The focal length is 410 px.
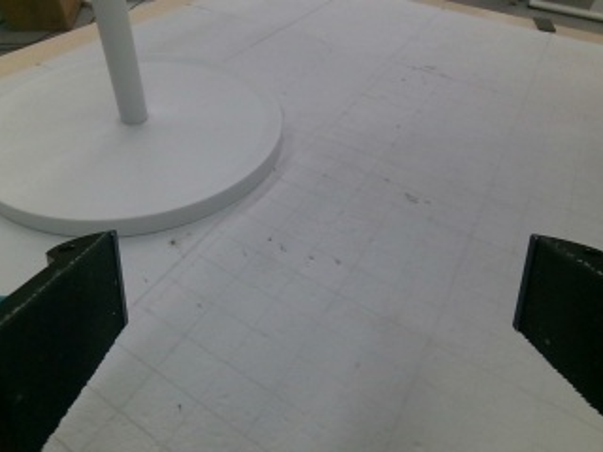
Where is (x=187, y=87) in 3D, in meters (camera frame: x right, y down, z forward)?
(-0.091, -0.111, 0.322)

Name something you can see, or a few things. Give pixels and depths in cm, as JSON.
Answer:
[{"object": "mat", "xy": [406, 189], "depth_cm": 27.1}]

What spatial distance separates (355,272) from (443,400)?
0.073 meters

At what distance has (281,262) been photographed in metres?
0.219

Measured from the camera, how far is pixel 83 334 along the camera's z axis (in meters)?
0.076

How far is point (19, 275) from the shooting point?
0.197 meters

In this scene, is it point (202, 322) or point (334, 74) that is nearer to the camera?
point (202, 322)

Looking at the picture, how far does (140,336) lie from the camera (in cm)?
18.1

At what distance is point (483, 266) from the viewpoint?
0.229 metres

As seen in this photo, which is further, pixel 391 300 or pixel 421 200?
pixel 421 200

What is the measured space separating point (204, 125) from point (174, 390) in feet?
0.606

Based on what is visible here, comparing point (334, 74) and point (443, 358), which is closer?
point (443, 358)

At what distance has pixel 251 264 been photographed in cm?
21.6

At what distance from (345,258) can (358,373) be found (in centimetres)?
6.5

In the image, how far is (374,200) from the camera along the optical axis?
26.0 cm

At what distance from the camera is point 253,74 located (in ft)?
1.220

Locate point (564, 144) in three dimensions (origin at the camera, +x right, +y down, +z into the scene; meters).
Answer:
(0.204, -0.064, 0.328)

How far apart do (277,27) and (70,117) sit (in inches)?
10.54
